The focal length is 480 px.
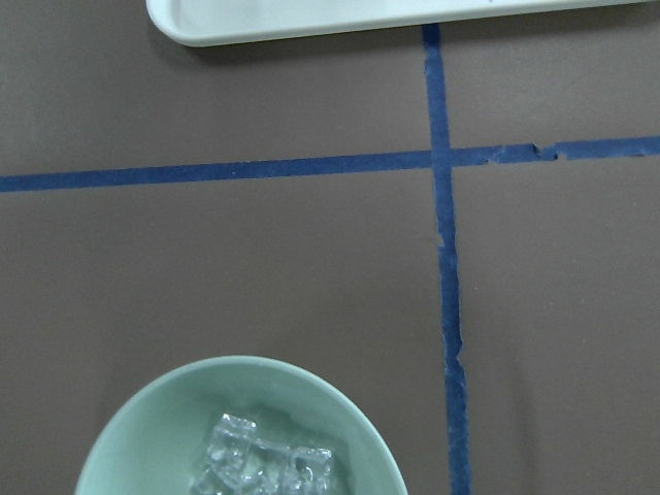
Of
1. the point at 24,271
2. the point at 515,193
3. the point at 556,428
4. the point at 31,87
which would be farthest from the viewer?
the point at 31,87

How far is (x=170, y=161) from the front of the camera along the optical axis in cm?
27.5

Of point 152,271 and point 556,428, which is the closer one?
point 556,428

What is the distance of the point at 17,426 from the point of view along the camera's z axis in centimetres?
25.9

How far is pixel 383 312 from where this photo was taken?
0.803 feet

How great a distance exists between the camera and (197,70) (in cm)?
28.2

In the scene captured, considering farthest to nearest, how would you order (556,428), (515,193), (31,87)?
(31,87)
(515,193)
(556,428)

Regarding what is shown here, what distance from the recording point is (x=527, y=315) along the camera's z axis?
0.24m

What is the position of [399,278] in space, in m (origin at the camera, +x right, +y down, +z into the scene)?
(0.035, 0.017, 0.247)

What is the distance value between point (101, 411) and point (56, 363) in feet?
0.13

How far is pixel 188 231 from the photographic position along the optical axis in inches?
10.47

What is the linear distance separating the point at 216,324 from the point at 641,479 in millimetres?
218

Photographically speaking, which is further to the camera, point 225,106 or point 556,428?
point 225,106

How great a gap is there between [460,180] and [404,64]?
0.243 feet

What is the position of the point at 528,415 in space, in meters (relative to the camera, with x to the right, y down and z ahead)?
(0.094, 0.081, 0.228)

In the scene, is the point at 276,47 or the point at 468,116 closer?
the point at 468,116

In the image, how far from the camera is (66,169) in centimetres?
28.3

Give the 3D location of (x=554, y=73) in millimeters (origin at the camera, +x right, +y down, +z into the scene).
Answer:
(119, -92, 255)

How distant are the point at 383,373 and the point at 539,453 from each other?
0.266 feet

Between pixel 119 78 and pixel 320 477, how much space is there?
0.831ft

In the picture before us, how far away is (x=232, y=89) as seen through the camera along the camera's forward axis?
0.28 m

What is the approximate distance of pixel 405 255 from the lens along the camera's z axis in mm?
248

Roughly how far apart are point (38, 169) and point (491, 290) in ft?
0.88
